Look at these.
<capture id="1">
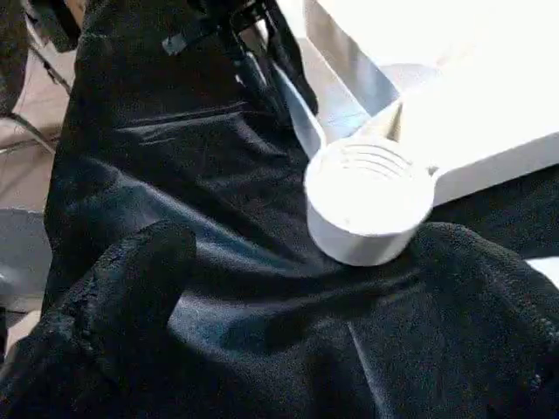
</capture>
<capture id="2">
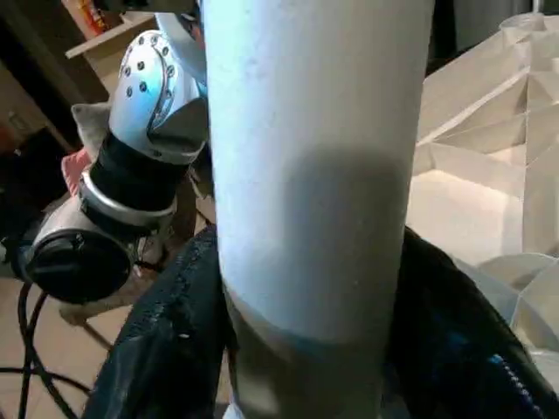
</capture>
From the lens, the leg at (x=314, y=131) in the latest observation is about 5.7 centimeters away.
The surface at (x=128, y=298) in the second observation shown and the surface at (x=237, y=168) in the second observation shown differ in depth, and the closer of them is the surface at (x=237, y=168) in the second observation shown.
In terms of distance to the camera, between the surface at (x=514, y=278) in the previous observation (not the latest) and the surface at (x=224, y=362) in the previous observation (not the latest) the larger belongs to the surface at (x=224, y=362) in the previous observation (not the latest).
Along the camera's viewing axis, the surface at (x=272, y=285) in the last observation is 6.8 centimeters out.
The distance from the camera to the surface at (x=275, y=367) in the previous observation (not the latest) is 15.1 centimeters.
